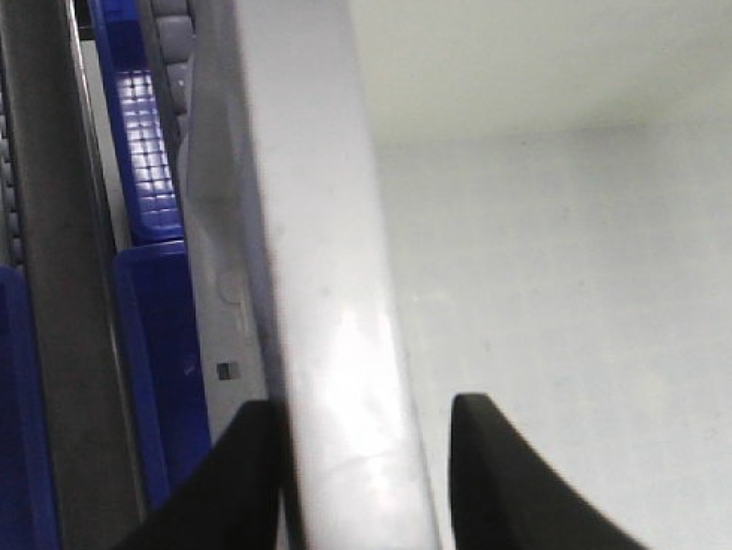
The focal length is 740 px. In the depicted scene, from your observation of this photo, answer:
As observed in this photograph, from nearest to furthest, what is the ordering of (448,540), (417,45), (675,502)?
(448,540)
(417,45)
(675,502)

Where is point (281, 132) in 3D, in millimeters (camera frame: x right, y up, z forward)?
(-12, 20, 104)

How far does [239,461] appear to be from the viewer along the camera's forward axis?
0.318 feet

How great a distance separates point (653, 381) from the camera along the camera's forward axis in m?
0.320

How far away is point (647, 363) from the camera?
0.322 meters

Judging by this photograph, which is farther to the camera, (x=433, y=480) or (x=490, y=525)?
(x=433, y=480)

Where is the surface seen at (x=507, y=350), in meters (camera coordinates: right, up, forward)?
(0.059, -0.031, 0.307)

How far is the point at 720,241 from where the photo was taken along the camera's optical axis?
1.154 ft

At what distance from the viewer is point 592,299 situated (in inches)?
12.60

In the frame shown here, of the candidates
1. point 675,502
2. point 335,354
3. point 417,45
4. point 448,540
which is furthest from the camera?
point 675,502

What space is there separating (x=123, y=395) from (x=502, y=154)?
202 mm

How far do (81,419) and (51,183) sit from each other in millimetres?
122

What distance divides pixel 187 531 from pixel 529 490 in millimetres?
40

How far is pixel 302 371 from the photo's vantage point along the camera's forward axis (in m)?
0.097

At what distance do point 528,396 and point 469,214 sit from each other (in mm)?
79

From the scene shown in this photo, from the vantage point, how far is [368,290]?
0.329 feet

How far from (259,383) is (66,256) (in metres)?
0.208

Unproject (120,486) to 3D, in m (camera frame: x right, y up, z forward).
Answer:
(-0.106, -0.091, 0.322)

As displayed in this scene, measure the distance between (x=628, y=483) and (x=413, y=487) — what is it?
0.249 meters

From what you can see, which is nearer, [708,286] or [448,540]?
[448,540]

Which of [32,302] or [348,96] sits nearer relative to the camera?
[348,96]

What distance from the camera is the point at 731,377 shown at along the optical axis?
0.327 m

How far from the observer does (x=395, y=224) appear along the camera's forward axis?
314mm
